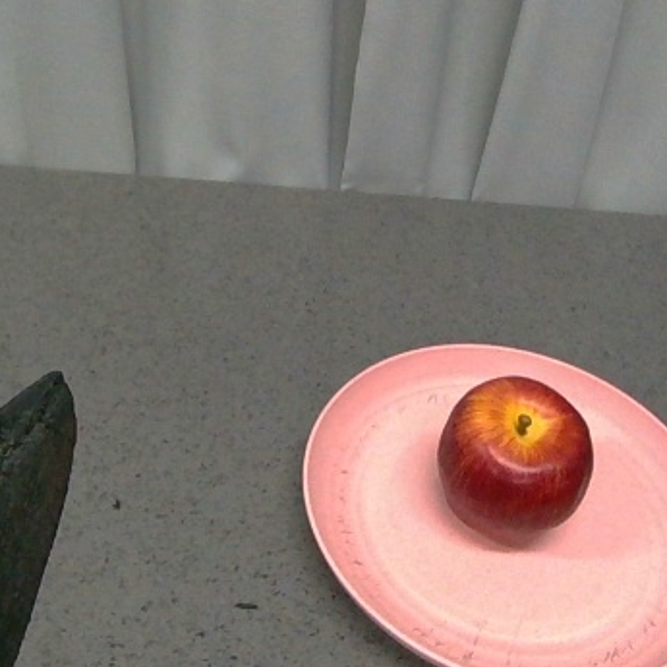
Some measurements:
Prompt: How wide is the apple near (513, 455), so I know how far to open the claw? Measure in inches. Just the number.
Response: 3.0

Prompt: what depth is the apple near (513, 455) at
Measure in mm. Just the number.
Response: 379

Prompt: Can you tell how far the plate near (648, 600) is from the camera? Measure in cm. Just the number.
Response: 38.5

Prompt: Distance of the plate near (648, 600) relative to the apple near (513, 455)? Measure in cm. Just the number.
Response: 10.3

